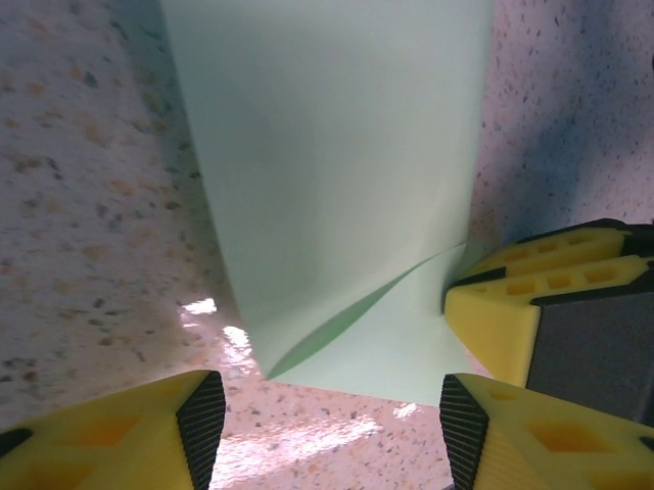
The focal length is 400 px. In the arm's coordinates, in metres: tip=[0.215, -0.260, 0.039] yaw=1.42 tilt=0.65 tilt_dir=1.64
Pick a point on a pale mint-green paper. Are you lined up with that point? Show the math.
Pale mint-green paper: at (334, 109)
Where the gripper would land if it went straight down: (271, 334)
Error right in the picture ≈ 0.022 m
Error up in the picture ≈ 0.061 m
Picture right, in the arm's axes = (cos(yaw), sin(yaw)) = (cos(1.42), sin(1.42)) = (0.150, 0.989)
Picture up, in the arm's axes = (-sin(yaw), cos(yaw)) = (-0.989, 0.150)
Move = error right · picture right + error up · picture up = 0.022 · (0.150, 0.989) + 0.061 · (-0.989, 0.150) = (-0.057, 0.031) m
New position = tip + move = (0.215, -0.260) + (-0.057, 0.031) = (0.158, -0.229) m
Distance to move = √((-0.057)² + 0.031²) = 0.065 m
Lined up (within 0.02 m)? 0.065 ≥ 0.02, so no
